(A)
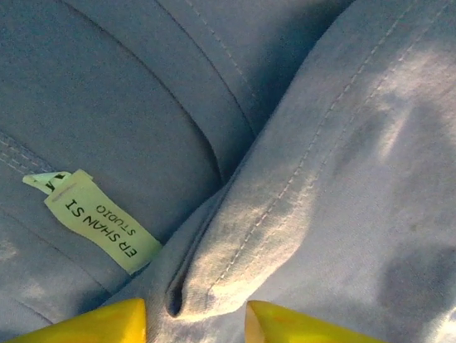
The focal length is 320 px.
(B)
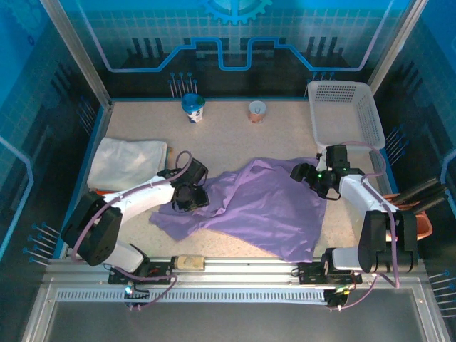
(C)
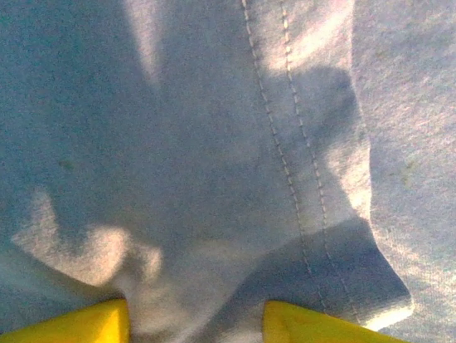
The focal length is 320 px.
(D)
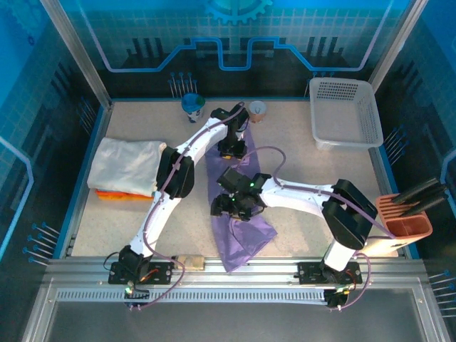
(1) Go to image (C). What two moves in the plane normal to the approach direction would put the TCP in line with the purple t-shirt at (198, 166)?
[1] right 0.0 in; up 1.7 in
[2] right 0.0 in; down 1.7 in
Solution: [1]
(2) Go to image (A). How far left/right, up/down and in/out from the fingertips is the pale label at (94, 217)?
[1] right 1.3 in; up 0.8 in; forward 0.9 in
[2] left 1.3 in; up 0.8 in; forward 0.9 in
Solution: [2]
